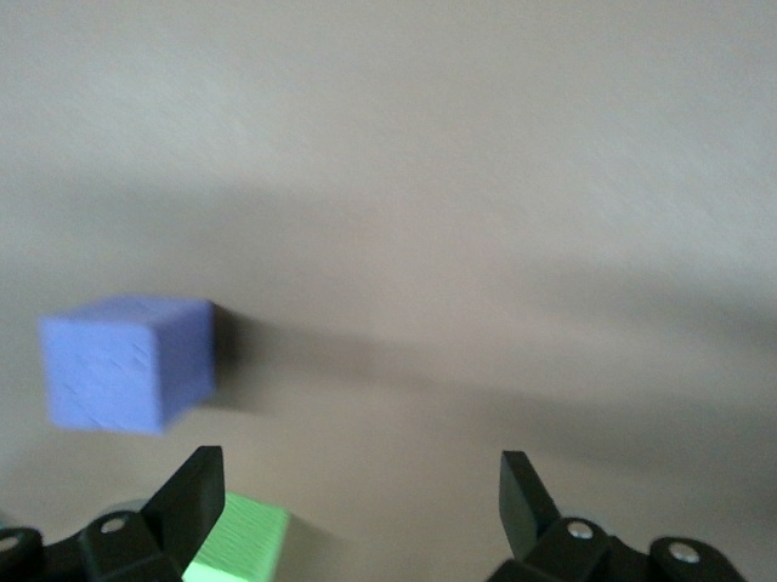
What is the full left/right, up/down, forward/back move of the jaws toward the purple block @ (128,363) (centimetres)? Count right and down and forward as positive.

(-12.3, -2.2, +7.3)

For alignment with the green block @ (236,545), is a rightward move of the end effector required? Write 1 for yes and 0 for no.

0

How far to go forward till I'm level with the green block @ (236,545) (centimetres)?

10.3

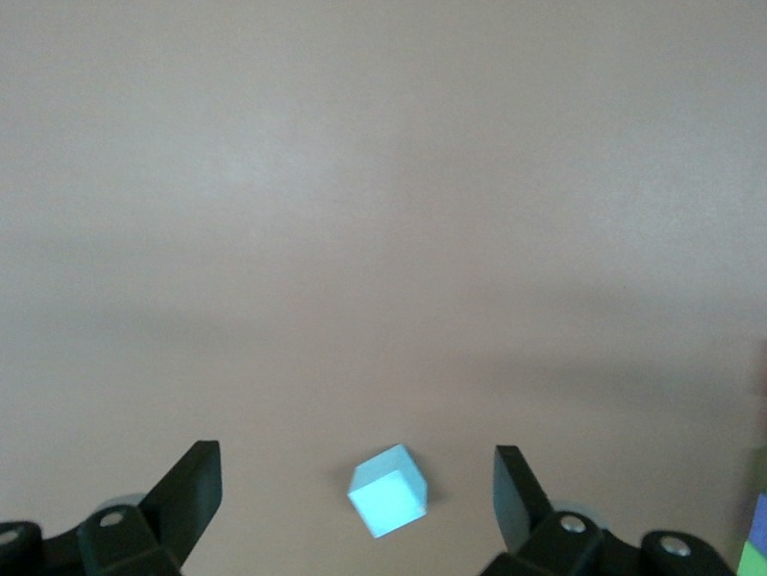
What is the full left/right, up/down, forward/back move of the jaws toward the light blue cube @ (387,490) (centimetres)? Use signs: + is right and down and forward.

(+1.0, +17.1, +30.6)

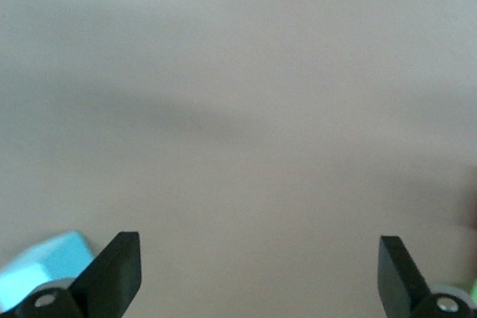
What is the full left/right, up/down, forward/back move of the jaws toward the light blue cube @ (43,267) (centimetres)? Use signs: + is right and down and forward.

(-21.3, +10.7, +19.6)

